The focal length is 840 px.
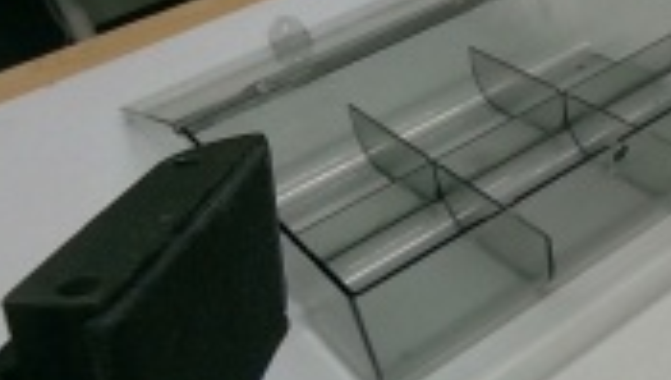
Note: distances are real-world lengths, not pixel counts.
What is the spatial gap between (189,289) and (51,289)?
13mm

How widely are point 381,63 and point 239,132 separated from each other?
2.46 inches

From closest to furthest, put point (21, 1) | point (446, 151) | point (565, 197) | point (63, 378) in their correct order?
point (63, 378), point (565, 197), point (446, 151), point (21, 1)

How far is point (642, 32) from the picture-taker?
1.097 ft

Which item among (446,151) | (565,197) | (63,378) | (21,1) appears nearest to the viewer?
(63,378)

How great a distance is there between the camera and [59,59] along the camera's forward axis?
0.578 m

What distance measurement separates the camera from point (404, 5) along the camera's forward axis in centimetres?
46.7

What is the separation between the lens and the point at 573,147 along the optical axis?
1.001 feet

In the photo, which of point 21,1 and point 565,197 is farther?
point 21,1

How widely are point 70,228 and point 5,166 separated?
3.11 inches

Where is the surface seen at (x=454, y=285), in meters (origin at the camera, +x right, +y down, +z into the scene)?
(0.033, 0.027, 0.231)

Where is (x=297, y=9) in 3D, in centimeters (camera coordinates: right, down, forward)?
(-1.9, -10.5, 50.9)

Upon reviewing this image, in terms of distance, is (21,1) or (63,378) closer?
(63,378)

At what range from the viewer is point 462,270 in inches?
9.04

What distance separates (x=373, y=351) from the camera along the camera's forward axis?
0.750 ft

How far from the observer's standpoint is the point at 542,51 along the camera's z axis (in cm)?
37.1

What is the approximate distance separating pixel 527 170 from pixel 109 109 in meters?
0.239

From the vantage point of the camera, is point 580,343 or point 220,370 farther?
point 580,343

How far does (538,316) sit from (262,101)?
13.3cm

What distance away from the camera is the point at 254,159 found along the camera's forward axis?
0.343 feet

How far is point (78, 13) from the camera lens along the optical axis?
178.4cm

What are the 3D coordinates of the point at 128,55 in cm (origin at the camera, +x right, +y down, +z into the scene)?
(-11.1, -7.4, 50.6)
